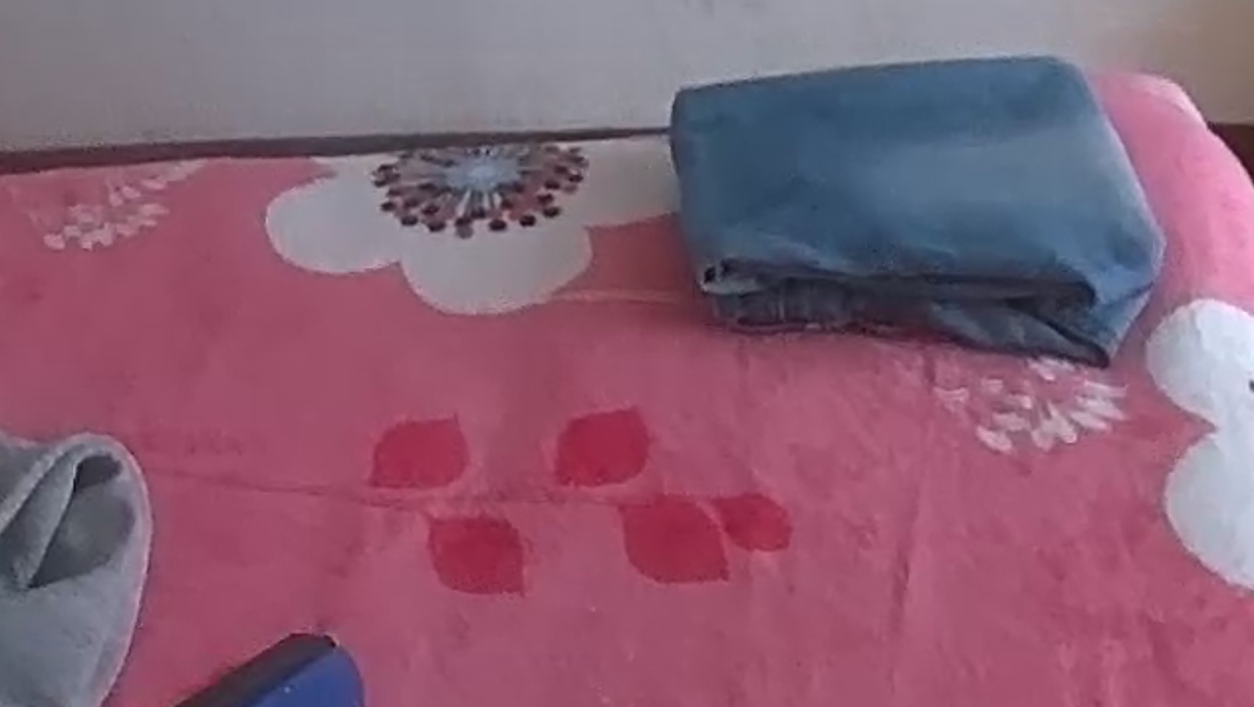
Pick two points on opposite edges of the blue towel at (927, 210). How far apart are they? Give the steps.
Actual size ≈ 21.6 cm
Edge pixels: (681, 210), (1149, 210)
Apparent size = 1149 - 681 = 468 px
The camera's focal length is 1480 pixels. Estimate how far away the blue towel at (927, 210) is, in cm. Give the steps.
Depth = focal length * actual size / apparent size = 1480 * 21.6 / 468 = 68.3 cm
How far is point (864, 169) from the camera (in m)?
0.70
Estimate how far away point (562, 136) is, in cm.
151.0
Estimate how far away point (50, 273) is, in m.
0.73
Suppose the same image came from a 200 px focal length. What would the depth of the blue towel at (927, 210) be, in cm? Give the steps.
Depth = focal length * actual size / apparent size = 200 * 21.6 / 468 = 9.2 cm
